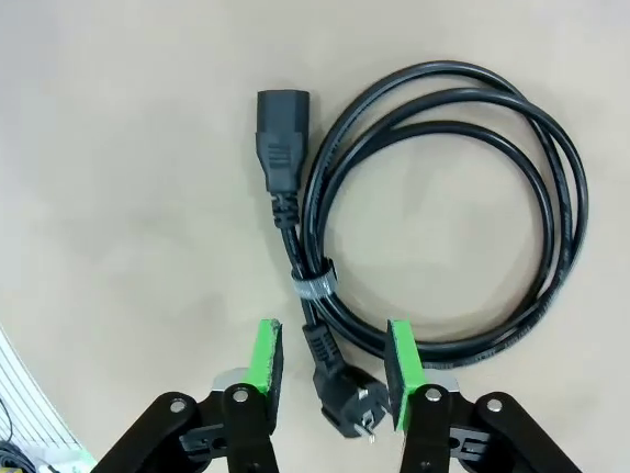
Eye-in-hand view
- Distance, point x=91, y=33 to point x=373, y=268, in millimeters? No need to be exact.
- 193 mm
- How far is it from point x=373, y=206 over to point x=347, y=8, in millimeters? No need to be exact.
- 95 mm
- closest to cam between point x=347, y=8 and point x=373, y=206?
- point x=347, y=8
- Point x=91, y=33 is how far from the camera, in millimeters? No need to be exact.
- 163 mm
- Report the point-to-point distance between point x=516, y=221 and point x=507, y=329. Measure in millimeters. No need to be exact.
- 61 mm
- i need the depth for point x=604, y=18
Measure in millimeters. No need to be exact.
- 145 mm
